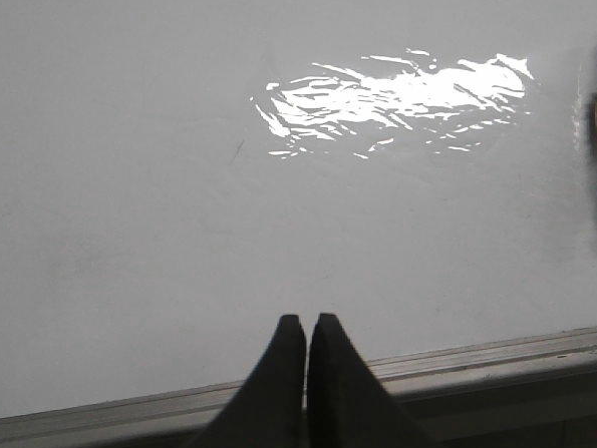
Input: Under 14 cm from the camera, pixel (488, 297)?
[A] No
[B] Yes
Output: [A]
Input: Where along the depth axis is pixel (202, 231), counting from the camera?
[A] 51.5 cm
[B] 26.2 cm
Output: [B]
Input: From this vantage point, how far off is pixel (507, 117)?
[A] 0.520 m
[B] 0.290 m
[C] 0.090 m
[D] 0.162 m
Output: [B]
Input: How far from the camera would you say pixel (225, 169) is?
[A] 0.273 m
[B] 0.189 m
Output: [A]
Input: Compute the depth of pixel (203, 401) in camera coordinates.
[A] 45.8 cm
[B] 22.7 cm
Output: [B]
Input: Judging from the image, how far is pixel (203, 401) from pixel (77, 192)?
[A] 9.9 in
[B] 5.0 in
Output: [B]
